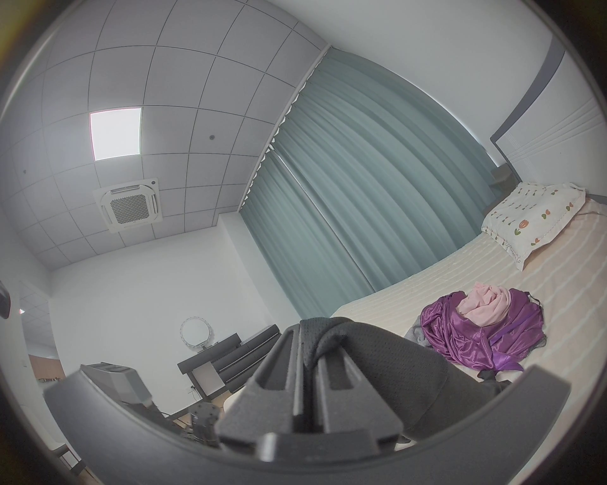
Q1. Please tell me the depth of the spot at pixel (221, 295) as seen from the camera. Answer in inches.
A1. 105.3 inches

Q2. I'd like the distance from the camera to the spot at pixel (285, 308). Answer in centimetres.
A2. 285.1 centimetres

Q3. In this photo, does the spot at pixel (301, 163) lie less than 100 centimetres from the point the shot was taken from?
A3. No

